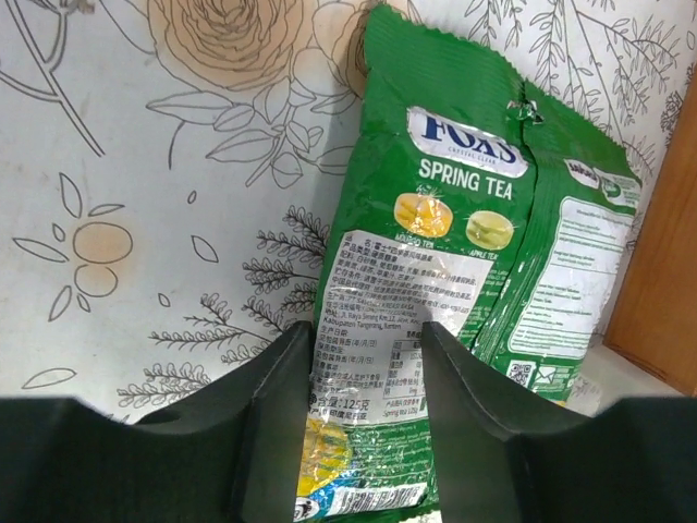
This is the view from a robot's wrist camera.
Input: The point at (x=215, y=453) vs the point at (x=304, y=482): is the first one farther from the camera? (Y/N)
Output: N.
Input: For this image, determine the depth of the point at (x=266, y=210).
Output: ~13.3 cm.
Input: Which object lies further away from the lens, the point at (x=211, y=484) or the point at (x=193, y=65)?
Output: The point at (x=193, y=65).
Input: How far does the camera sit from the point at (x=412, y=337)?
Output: ~13.8 cm.
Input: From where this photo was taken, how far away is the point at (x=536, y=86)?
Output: ~15.5 cm.
